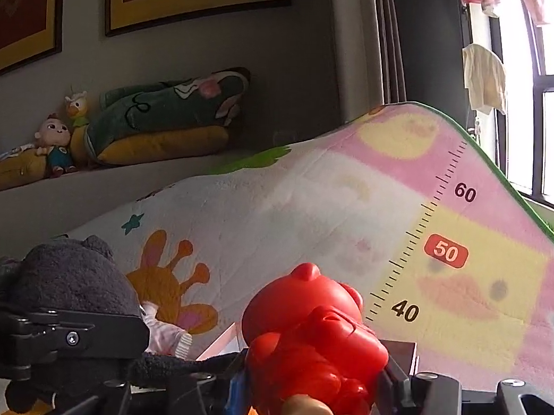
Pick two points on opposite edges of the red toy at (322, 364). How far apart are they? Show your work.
True size ≈ 4.2 cm
Edges: (250, 375), (388, 356)
Apparent size = sqrt((388 - 250)^2 + (375 - 356)^2) = 139 px
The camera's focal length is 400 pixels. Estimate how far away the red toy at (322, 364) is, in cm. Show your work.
Depth = focal length * true size / apparent size = 400 * 4.2 / 139 = 12.1 cm
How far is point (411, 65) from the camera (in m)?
0.84
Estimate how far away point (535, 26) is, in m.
2.35
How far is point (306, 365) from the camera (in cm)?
10.9
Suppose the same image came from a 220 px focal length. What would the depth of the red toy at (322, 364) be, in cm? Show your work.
Depth = focal length * true size / apparent size = 220 * 4.2 / 139 = 6.6 cm
